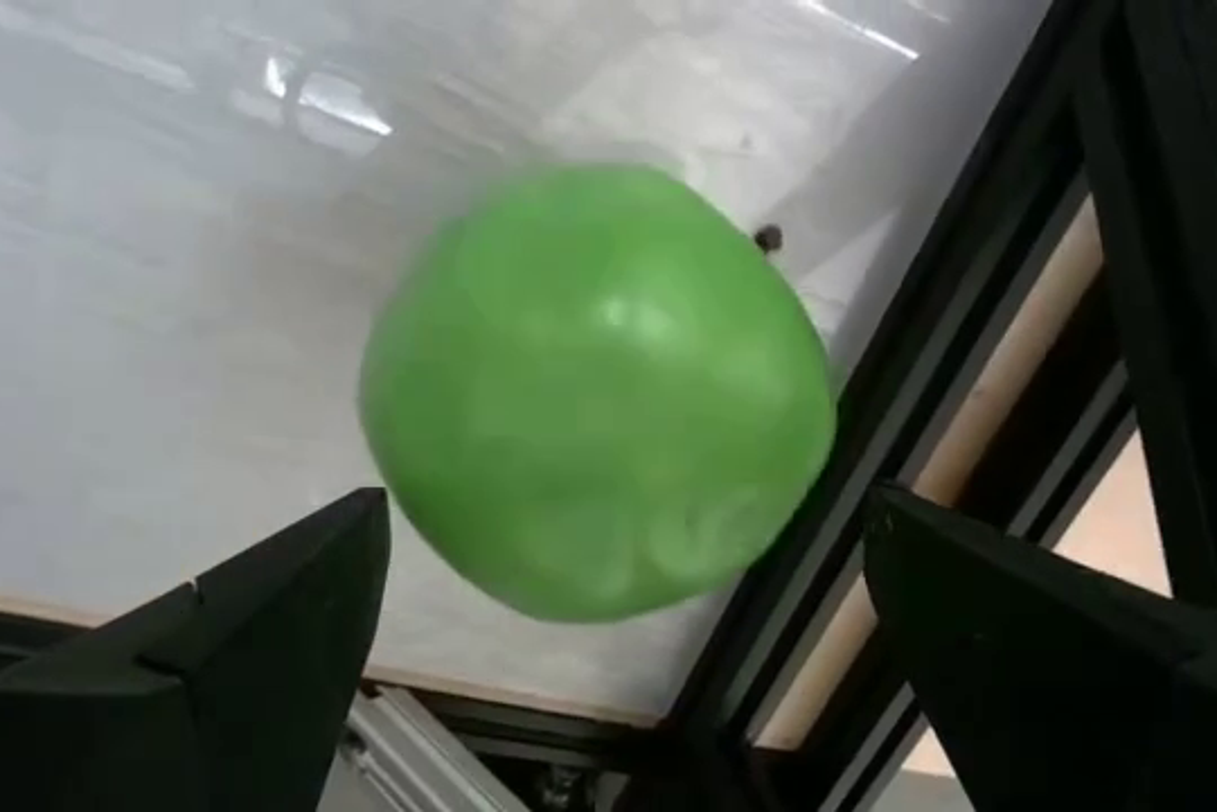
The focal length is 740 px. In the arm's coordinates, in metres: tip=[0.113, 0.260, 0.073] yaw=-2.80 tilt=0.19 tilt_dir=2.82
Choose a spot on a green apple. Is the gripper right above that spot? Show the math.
Green apple: at (596, 389)
Spot straight below the gripper: (643, 525)
Gap right in the picture ≈ -0.007 m
Gap up in the picture ≈ 0.020 m
Picture right, in the arm's axes = (cos(yaw), sin(yaw)) = (cos(-2.80), sin(-2.80)) = (-0.942, -0.335)
Picture up, in the arm's axes = (-sin(yaw), cos(yaw)) = (0.335, -0.942)
Move = gap right * picture right + gap up * picture up = -0.007 * (-0.942, -0.335) + 0.020 * (0.335, -0.942) = (0.013, -0.016) m
Target = tip + move = (0.113, 0.260) + (0.013, -0.016) = (0.126, 0.244) m
Distance to move = sqrt(0.013^2 + (-0.016)^2) = 0.021 m
Lined up (within 0.02 m)? 0.021 >= 0.02, so no
